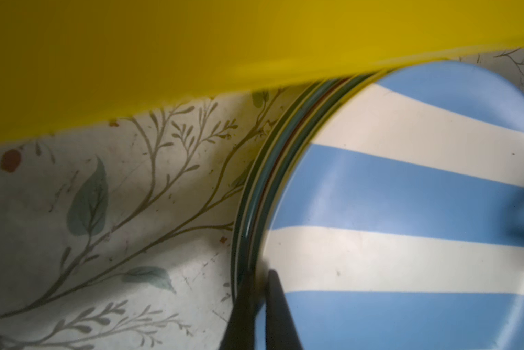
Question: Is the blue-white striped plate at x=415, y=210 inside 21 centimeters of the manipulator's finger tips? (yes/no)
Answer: yes

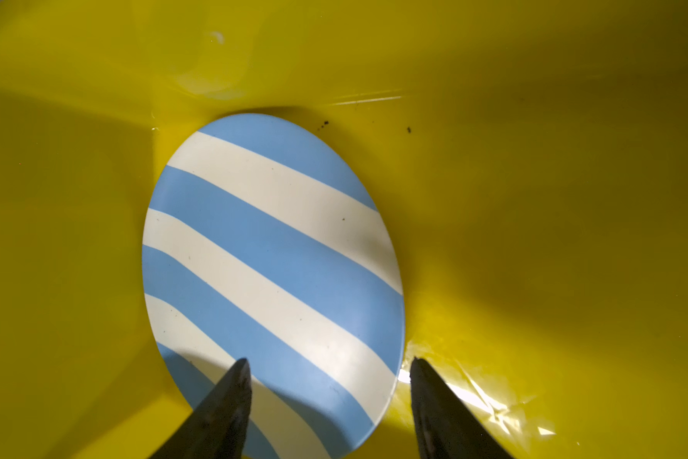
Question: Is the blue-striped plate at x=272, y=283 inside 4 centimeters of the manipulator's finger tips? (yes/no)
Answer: no

